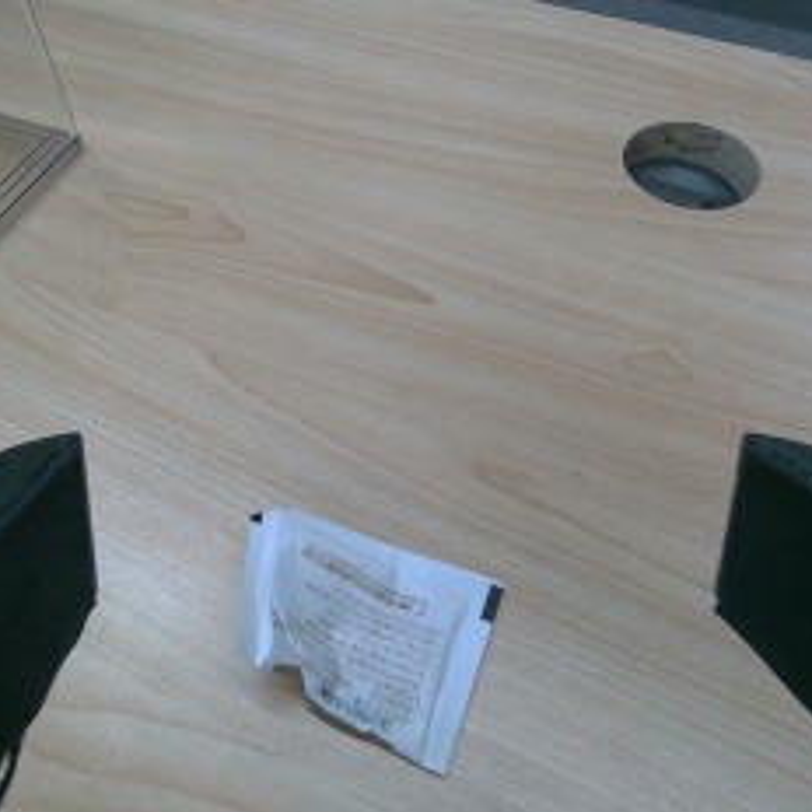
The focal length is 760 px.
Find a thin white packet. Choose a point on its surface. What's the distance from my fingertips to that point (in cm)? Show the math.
Where the fingertips would meet: pixel (401, 463), depth ≈ 11.2 cm
Thin white packet: pixel (365, 614), depth ≈ 19.3 cm
Forward = object depth − fingertip depth = 19.3 − 11.2 = 8.1 cm
Right of the fingertips ≈ -0.3 cm
Down from the fingertips ≈ 4.3 cm
Distance = √(forward² + right² + down²) = √(8.1² + (-0.3)² + 4.3²) = 9.2 cm
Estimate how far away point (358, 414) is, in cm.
23.0
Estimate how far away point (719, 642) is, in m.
0.190
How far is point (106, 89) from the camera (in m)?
0.323
